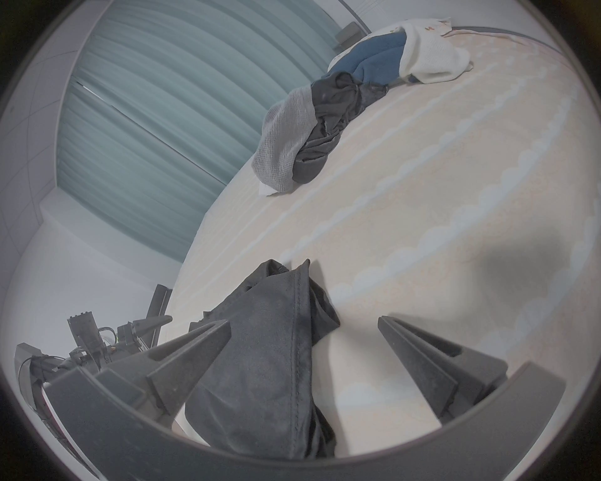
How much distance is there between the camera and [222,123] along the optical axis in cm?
107.3

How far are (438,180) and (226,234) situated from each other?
49.5 cm

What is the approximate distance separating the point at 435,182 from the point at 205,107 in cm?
158.2

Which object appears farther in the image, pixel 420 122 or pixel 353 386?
pixel 420 122

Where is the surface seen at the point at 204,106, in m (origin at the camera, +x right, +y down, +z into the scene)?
(-0.764, -1.075, 0.941)

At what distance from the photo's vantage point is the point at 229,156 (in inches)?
50.30

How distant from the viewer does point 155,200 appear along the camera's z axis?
4.634ft

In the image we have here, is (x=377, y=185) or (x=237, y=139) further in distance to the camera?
(x=237, y=139)

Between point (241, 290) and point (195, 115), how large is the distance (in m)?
1.547

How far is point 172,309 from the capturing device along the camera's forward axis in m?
0.656

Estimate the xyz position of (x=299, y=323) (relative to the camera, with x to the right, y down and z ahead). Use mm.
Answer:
(-1, 67, 123)

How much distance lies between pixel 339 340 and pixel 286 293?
61mm

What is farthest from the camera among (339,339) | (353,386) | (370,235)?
(370,235)

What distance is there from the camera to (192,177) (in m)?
1.343

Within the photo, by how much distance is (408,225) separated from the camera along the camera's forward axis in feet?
0.366

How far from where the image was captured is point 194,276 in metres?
0.541

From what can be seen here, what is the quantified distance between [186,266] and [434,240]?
109.3 cm

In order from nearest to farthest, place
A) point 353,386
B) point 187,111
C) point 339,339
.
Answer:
1. point 353,386
2. point 339,339
3. point 187,111

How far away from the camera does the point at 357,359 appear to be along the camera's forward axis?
0.092 metres

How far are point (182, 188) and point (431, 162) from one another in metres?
1.917

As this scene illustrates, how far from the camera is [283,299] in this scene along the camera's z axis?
0.471 feet

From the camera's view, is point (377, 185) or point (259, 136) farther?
point (259, 136)

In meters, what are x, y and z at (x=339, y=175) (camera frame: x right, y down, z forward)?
(0.053, -0.088, 0.206)
